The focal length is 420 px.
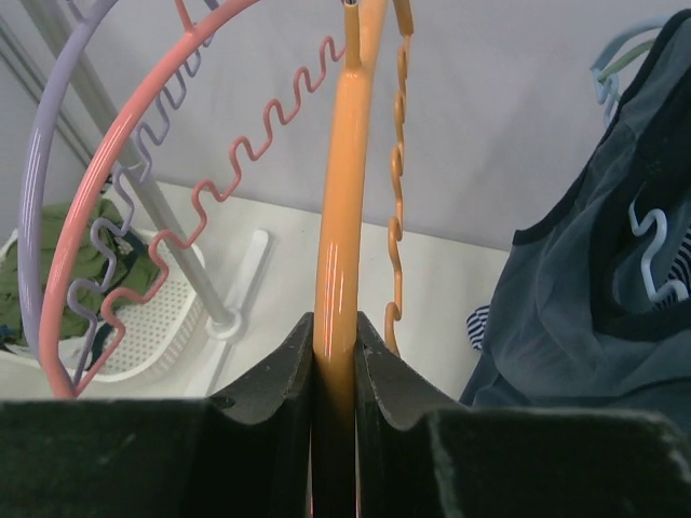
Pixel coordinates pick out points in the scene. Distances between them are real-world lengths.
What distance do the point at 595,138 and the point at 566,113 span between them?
53 mm

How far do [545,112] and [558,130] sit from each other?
0.031 meters

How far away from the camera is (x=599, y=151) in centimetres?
29.0

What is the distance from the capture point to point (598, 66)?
14.49 inches

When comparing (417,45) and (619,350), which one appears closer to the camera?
(619,350)

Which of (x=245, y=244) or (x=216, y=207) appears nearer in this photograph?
(x=245, y=244)

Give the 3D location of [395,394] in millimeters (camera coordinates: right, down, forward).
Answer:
(10, 25, 80)

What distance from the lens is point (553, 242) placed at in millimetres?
379

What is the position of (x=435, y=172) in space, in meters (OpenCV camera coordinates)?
(0.138, -0.139, 0.649)

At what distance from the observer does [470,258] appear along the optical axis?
2.359 feet

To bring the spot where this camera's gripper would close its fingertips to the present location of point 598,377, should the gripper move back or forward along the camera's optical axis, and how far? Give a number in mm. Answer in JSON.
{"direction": "forward", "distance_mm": 79}

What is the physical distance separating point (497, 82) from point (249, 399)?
53.5 centimetres

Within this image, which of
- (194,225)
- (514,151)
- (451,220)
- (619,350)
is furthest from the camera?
(194,225)

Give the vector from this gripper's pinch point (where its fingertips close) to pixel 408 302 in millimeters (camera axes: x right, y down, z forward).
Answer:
(105, 44, 528)

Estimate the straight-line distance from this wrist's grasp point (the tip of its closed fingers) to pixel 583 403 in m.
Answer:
0.187

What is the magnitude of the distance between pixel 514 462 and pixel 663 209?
0.282 meters

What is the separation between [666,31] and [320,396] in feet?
0.956

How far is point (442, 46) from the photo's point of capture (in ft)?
1.620

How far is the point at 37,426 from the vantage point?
1.28 inches

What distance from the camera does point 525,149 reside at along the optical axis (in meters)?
0.568

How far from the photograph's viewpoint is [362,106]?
0.418 feet

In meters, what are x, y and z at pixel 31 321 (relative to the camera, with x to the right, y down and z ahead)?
(-0.171, 0.032, 0.229)

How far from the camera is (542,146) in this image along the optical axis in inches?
21.94

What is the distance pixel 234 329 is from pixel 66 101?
0.544 meters

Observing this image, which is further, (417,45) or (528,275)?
(417,45)

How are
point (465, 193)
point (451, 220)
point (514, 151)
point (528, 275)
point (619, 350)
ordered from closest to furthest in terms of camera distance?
1. point (619, 350)
2. point (528, 275)
3. point (514, 151)
4. point (465, 193)
5. point (451, 220)

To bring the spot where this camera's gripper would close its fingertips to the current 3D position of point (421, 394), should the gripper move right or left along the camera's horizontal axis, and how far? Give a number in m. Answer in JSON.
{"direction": "right", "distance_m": 0.018}
